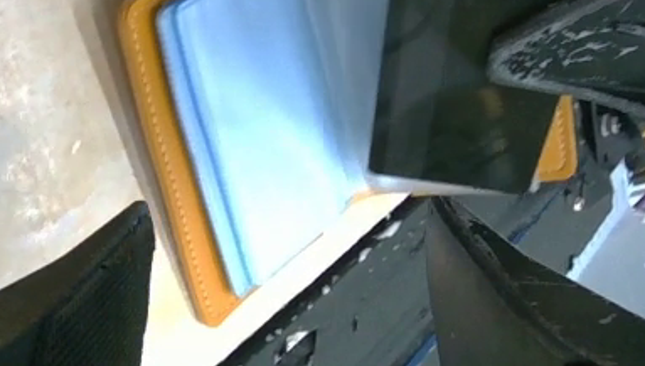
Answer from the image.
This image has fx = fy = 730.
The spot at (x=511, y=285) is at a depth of 9.9 centimeters.
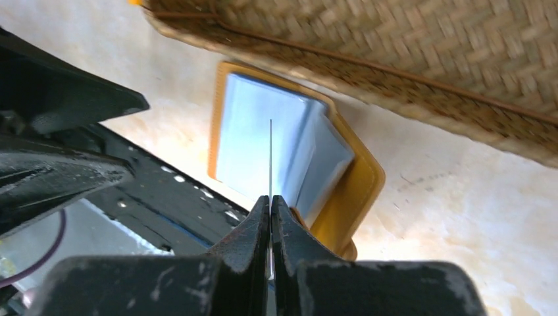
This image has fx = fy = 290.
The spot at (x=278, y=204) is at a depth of 12.5 centimeters.
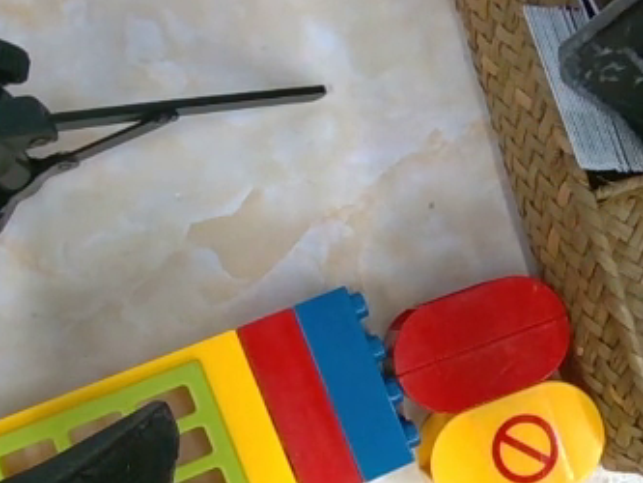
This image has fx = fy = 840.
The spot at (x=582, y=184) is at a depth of 25.9 centimeters.
